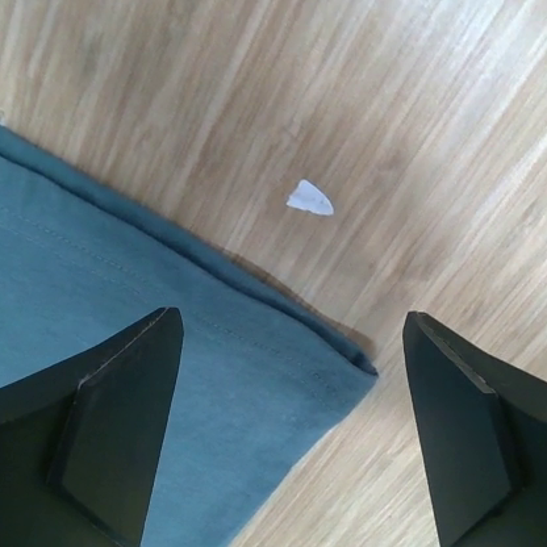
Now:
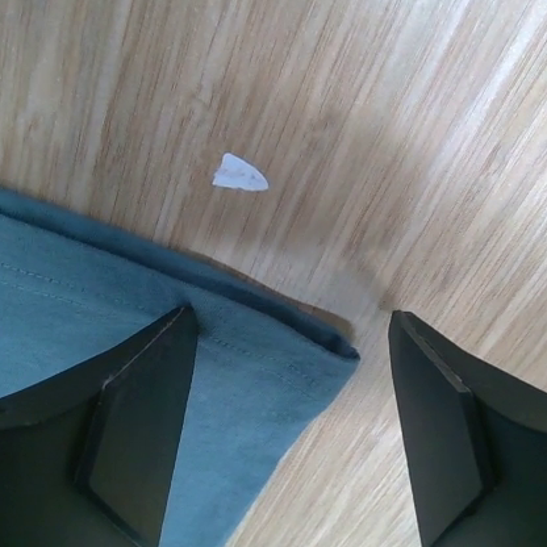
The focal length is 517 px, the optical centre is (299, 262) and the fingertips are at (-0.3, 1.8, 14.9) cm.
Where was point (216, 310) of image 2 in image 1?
[257, 315]
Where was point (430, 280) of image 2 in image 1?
[460, 314]
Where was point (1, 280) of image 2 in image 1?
[79, 263]
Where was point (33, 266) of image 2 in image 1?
[109, 254]
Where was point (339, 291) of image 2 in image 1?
[379, 314]
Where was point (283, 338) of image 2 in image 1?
[312, 346]
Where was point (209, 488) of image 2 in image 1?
[222, 487]
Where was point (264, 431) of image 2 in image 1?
[282, 436]
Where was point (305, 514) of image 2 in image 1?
[312, 527]
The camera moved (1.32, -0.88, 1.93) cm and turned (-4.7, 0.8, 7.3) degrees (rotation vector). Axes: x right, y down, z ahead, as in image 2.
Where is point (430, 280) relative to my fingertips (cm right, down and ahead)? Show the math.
Same point in image 1: (460, 314)
Lens distortion: small
Without the rotation = (460, 314) rotated by (4.7, -0.8, -7.3) degrees = (454, 251)
Disparity in y = 251 - 280 = -29 px
Pixels from centre = 251 - 262 = -11 px
Depth = (focal length * move down - pixels from centre * move ahead) / disparity = (517 * (-0.88) - (-11) * 1.93) / (-29) = (-454.96 - (-21.23)) / (-29) = -433.73 / (-29) = 15.0 cm
Right of the camera = (x - centre x) * depth / focal length = (430 - 299) * 15.0 / 517 = 3.8 cm
Down from the camera = (y - centre y) * depth / focal length = (280 - 262) * 15.0 / 517 = 0.5 cm
Offset = (right, down, depth) - fingertips = (3.8, 0.5, 15.0) - (-0.3, 1.8, 14.9) = (4.1, -1.3, 0.1) cm
If I closed now, would that point be between the fingertips? maybe
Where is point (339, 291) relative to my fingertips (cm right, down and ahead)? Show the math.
Same point in image 1: (379, 314)
Lens distortion: small
Without the rotation = (379, 314) rotated by (4.7, -0.8, -7.3) degrees = (375, 261)
Disparity in x = 375 - 339 = 36 px
Pixels from centre = 375 - 299 = 76 px
Depth = (focal length * move right - pixels from centre * move ahead) / disparity = (517 * 1.32 - 76 * 1.93) / 36 = (682.44 - 146.68) / 36 = 535.76 / 36 = 14.9 cm
Right of the camera = (x - centre x) * depth / focal length = (339 - 299) * 14.9 / 517 = 1.2 cm
Down from the camera = (y - centre y) * depth / focal length = (291 - 262) * 14.9 / 517 = 0.8 cm
Offset = (right, down, depth) - fingertips = (1.2, 0.8, 14.9) - (-0.3, 1.8, 14.9) = (1.5, -1.0, 0.0) cm
If I closed now, would that point be between the fingertips? maybe
